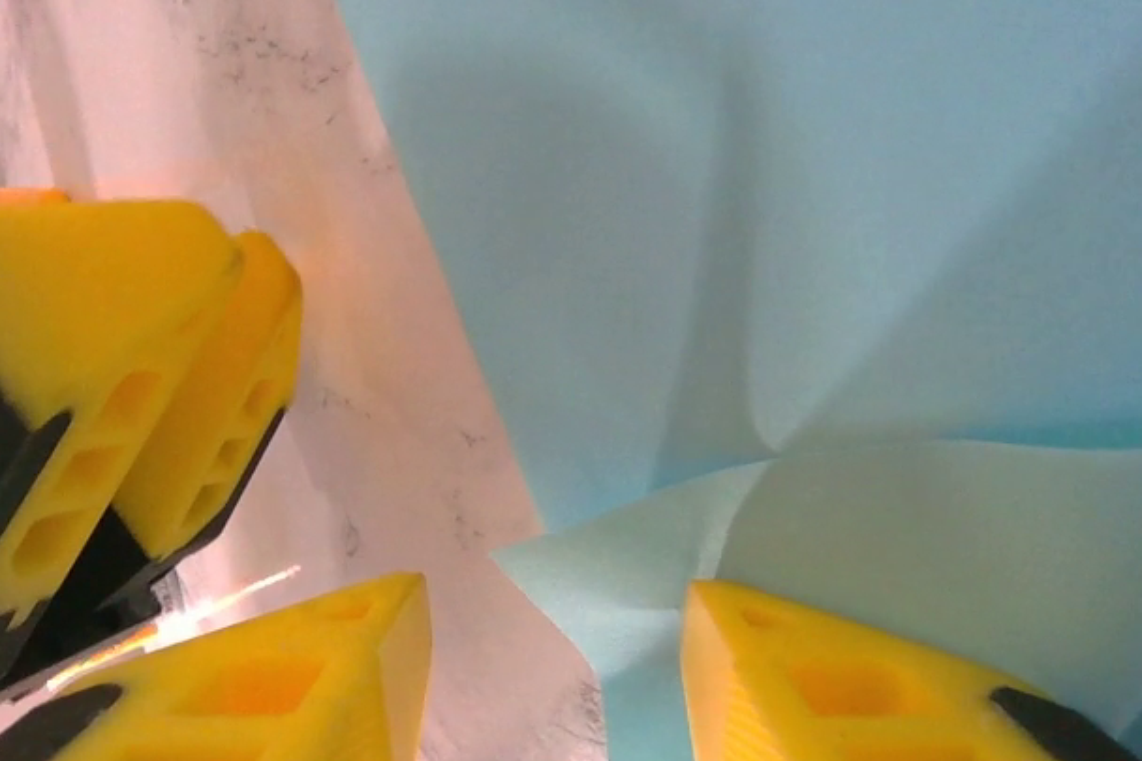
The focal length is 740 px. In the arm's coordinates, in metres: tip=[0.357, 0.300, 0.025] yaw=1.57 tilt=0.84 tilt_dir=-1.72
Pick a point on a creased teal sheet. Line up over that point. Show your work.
Creased teal sheet: at (1009, 557)
Where the gripper would land: (617, 580)
Error right in the image: about 0.042 m
Error up in the image: about 0.024 m
Image right, in the arm's axes = (cos(yaw), sin(yaw)) = (cos(1.57), sin(1.57)) = (0.001, 1.000)
Image up, in the arm's axes = (-sin(yaw), cos(yaw)) = (-1.000, 0.001)
Move = error right * image right + error up * image up = 0.042 * (0.001, 1.000) + 0.024 * (-1.000, 0.001) = (-0.024, 0.042) m
Goal = tip + move = (0.357, 0.300) + (-0.024, 0.042) = (0.333, 0.342) m
Length of the move = sqrt((-0.024)^2 + 0.042^2) = 0.048 m
Lined up before the move (within 0.02 m)? 0.048 >= 0.02, so no
